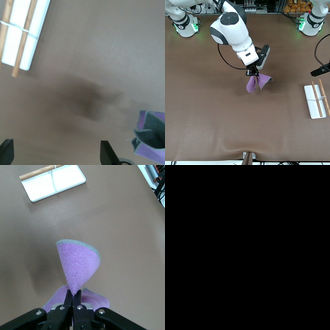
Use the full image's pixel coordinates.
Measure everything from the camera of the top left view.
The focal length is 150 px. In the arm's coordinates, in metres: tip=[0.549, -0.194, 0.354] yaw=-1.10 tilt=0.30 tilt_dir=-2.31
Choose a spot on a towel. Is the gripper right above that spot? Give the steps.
Towel: pixel (158, 139)
Going straight down, the gripper lands at: (51, 73)
Offset right in the image ≈ 0.242 m
Offset up in the image ≈ -0.115 m
Image right, in the arm's axes = (cos(yaw), sin(yaw)) = (cos(-1.10), sin(-1.10)) = (0.454, -0.891)
Image up, in the arm's axes = (-sin(yaw), cos(yaw)) = (0.891, 0.454)
Move = offset right × image right + offset up × image up = 0.242 × (0.454, -0.891) + (-0.115) × (0.891, 0.454) = (0.007, -0.268) m
New position = tip + move = (0.549, -0.194) + (0.007, -0.268) = (0.556, -0.462) m
Length of the move = √(0.007² + (-0.268)²) = 0.268 m
Lined up (within 0.02 m)? 0.268 ≥ 0.02, so no
